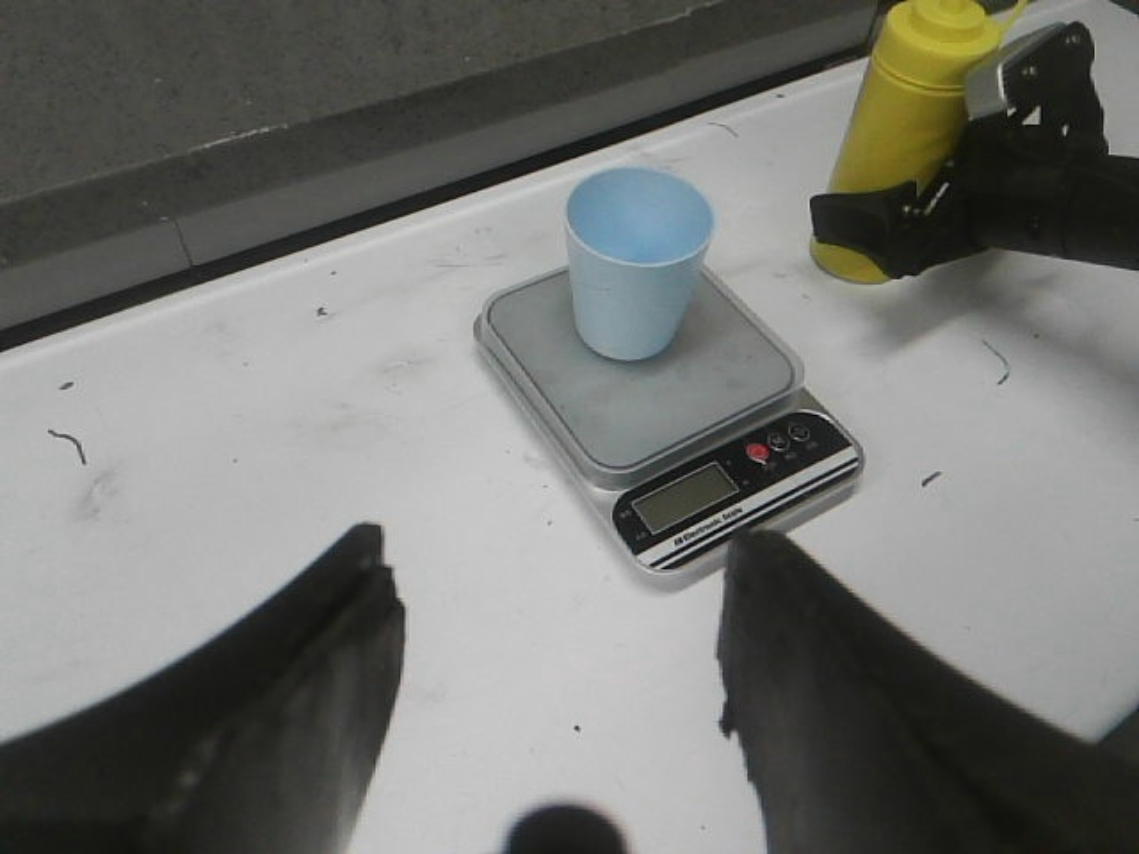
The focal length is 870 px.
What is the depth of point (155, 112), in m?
0.513
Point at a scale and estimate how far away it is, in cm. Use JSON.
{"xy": [698, 443], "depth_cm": 45.4}
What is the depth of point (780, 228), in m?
0.619
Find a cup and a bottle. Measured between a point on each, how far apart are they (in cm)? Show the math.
Cup: at (638, 223), depth ~ 46.8 cm
Bottle: at (908, 123), depth ~ 46.9 cm
Offset across the image ~ 15.3 cm
Depth offset = 46.9 - 46.8 = 0.1 cm
Straight-line distance = sqrt(offset across the image**2 + depth offset**2) = sqrt(15.3**2 + 0.1**2) = 15.3 cm
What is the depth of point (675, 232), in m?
0.459
